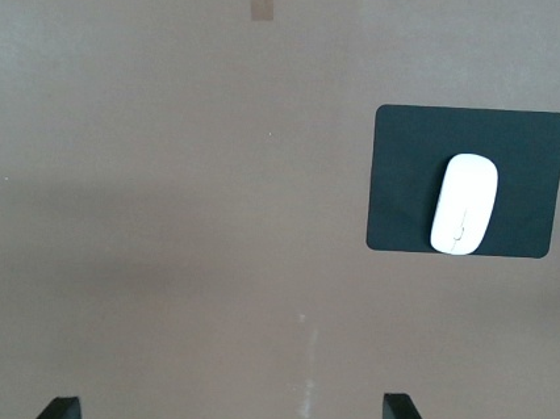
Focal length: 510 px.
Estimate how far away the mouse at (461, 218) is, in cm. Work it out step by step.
Physical span ≈ 11.0 cm
Edge pixels: (453, 254), (477, 156)
Span in pixels = sqrt((477 - 453)^2 + (254 - 156)^2) = 101 px
Depth = focal length * physical span / span in pixels = 510 * 11.0 / 101 = 55.5 cm
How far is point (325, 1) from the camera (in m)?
0.532
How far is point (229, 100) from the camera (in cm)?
55.5
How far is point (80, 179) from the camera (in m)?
0.576
